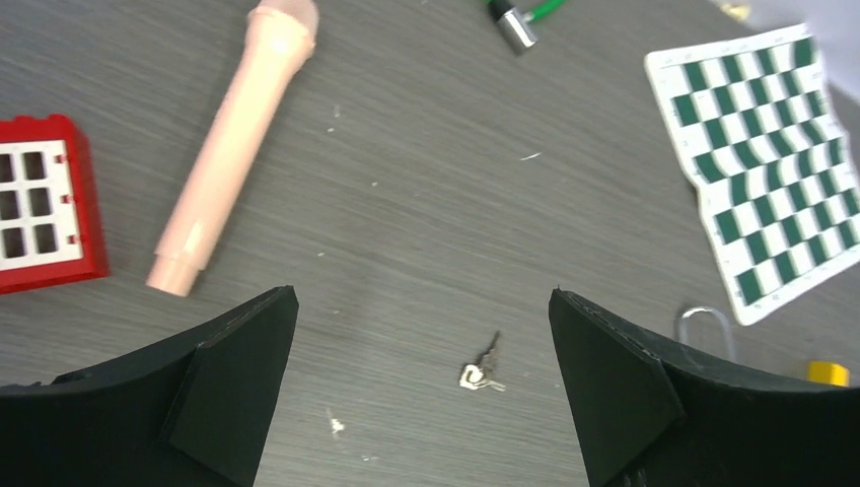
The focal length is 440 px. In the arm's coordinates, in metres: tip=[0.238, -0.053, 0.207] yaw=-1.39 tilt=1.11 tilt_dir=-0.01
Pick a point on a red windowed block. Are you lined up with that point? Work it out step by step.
Red windowed block: pixel (41, 213)
Spot straight below the gripper: (329, 317)
Error right in the picture ≈ -0.173 m
Error up in the picture ≈ 0.056 m
Picture right, in the arm's axes = (cos(yaw), sin(yaw)) = (cos(-1.39), sin(-1.39)) = (0.180, -0.984)
Picture up, in the arm's axes = (-sin(yaw), cos(yaw)) = (0.984, 0.180)
Move = error right · picture right + error up · picture up = -0.173 · (0.180, -0.984) + 0.056 · (0.984, 0.180) = (0.024, 0.180) m
New position = tip + move = (0.238, -0.053) + (0.024, 0.180) = (0.262, 0.127) m
Length of the move = √(0.024² + 0.180²) = 0.182 m
Lined up (within 0.02 m)? 0.182 ≥ 0.02, so no
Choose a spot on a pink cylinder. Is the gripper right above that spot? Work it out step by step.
Pink cylinder: pixel (238, 142)
Spot straight below the gripper: (329, 317)
Error right in the picture ≈ -0.072 m
Error up in the picture ≈ 0.116 m
Picture right, in the arm's axes = (cos(yaw), sin(yaw)) = (cos(-1.39), sin(-1.39)) = (0.180, -0.984)
Picture up, in the arm's axes = (-sin(yaw), cos(yaw)) = (0.984, 0.180)
Move = error right · picture right + error up · picture up = -0.072 · (0.180, -0.984) + 0.116 · (0.984, 0.180) = (0.101, 0.092) m
New position = tip + move = (0.238, -0.053) + (0.101, 0.092) = (0.339, 0.039) m
Length of the move = √(0.101² + 0.092²) = 0.137 m
Lined up (within 0.02 m)? 0.137 ≥ 0.02, so no
